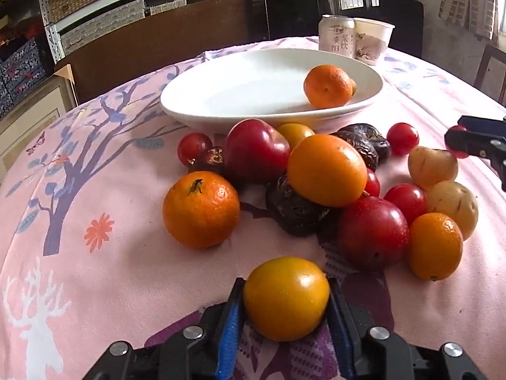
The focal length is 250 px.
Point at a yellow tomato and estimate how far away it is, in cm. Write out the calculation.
Position in the image: (287, 291)
Endpoints: (243, 298), (328, 298)
Size in the image = 328 - 243 = 85 px
Actual size: about 3.5 cm
Depth = focal length * actual size / size in the image = 250 * 3.5 / 85 = 10.3 cm
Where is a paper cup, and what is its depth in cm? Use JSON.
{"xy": [371, 33], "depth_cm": 31.4}
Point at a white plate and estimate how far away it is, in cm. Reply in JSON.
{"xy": [226, 90], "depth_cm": 28.7}
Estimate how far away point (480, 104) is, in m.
0.275
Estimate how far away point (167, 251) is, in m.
0.147
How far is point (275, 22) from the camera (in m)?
0.799
